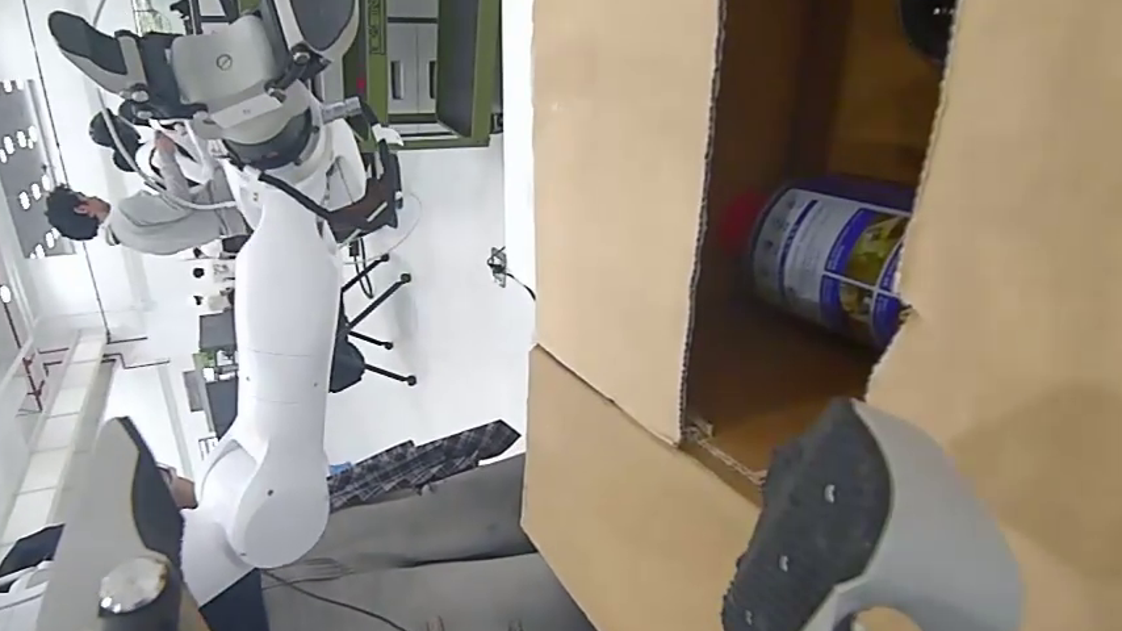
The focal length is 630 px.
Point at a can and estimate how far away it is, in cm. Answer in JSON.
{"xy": [823, 247], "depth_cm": 25.7}
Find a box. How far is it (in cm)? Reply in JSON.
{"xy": [1102, 412], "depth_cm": 10.6}
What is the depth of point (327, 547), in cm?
93.8
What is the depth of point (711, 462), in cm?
22.1
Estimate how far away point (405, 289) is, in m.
3.128
